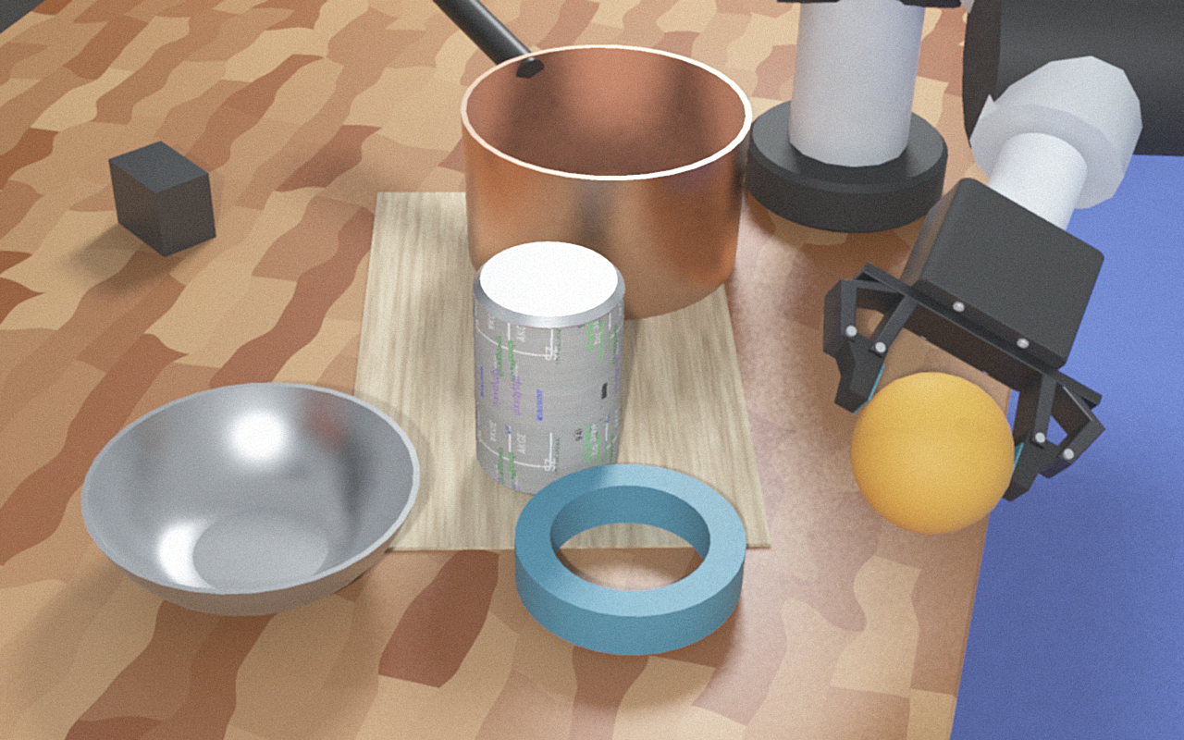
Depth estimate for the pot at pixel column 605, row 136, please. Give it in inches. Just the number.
45.1
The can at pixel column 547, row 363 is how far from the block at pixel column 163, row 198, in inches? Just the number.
13.1
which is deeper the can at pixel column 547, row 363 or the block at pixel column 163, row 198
block
